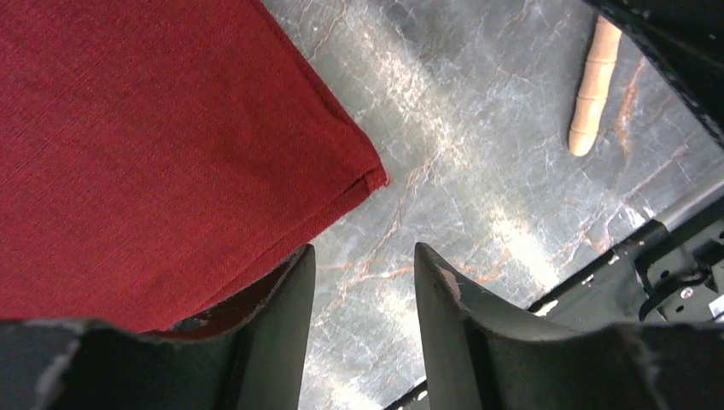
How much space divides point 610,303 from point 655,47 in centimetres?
22.0

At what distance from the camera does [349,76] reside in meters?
0.152

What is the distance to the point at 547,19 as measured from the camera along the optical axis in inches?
6.18

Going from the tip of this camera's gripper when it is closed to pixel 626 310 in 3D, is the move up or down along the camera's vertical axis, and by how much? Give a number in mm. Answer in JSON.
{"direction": "down", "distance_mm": 52}

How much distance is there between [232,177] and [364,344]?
125mm

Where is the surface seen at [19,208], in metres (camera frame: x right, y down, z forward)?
(-0.139, 0.001, 0.146)

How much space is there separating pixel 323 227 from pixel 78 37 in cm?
11.3

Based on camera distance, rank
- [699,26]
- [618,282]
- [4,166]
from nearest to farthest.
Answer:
[699,26] < [4,166] < [618,282]

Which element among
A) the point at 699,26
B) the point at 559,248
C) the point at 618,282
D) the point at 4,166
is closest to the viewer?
the point at 699,26

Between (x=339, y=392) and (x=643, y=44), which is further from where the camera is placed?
(x=339, y=392)

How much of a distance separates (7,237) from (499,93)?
217 mm

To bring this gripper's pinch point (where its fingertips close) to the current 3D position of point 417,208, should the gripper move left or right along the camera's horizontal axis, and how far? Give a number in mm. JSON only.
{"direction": "right", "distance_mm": 27}

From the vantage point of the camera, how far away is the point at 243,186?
15.9 cm

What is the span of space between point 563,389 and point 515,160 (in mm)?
157

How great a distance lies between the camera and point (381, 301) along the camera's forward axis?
0.675 ft

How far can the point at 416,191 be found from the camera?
0.593 ft

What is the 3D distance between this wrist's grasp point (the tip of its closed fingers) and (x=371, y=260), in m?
0.045

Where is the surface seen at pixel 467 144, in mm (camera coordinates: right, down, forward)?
(47, -29, 175)

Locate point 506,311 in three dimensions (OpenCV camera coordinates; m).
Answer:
(0.031, 0.023, 0.081)

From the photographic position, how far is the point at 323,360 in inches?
8.53

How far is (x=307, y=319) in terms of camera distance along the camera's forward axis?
0.413 ft

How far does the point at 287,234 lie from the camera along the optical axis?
0.558 ft

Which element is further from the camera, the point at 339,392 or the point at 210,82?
the point at 339,392

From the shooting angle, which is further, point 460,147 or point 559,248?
point 559,248

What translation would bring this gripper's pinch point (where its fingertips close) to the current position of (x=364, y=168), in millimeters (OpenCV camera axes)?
(0, -35, 9)

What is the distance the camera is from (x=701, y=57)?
7.3cm

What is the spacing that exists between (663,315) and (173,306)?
0.304 meters
